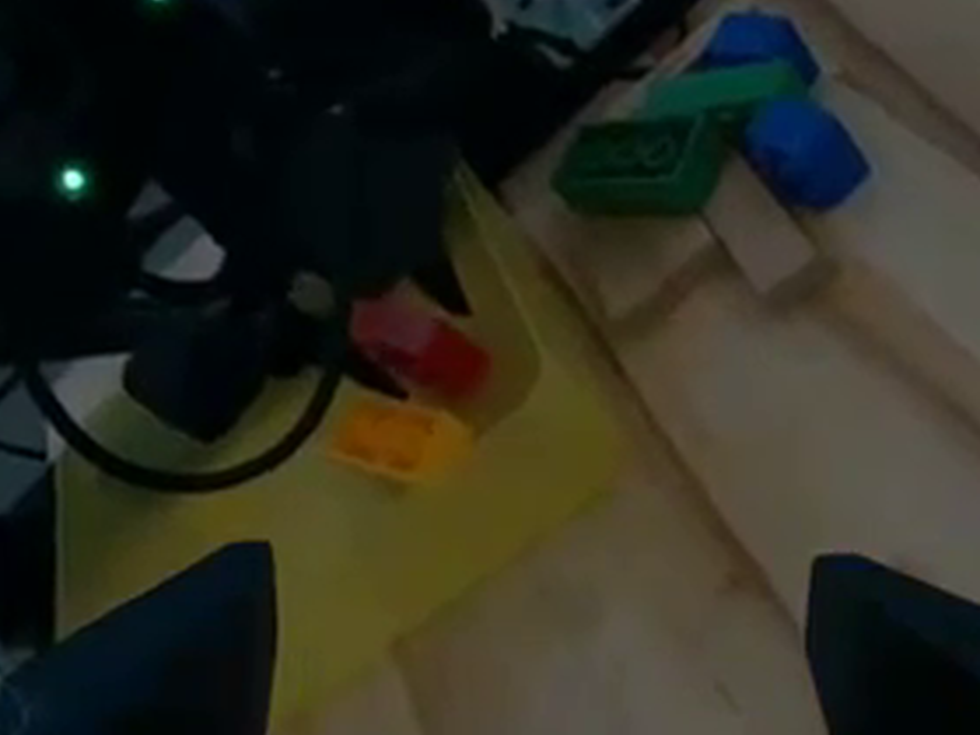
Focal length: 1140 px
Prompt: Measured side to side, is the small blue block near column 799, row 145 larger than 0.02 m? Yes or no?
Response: yes

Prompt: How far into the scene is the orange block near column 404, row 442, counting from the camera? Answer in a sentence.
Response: It's about 0.479 m away.

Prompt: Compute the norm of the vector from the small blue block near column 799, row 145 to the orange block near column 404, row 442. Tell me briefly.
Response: Approximately 0.195 m.

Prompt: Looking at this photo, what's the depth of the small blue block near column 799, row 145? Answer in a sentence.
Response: It's 0.405 m away.

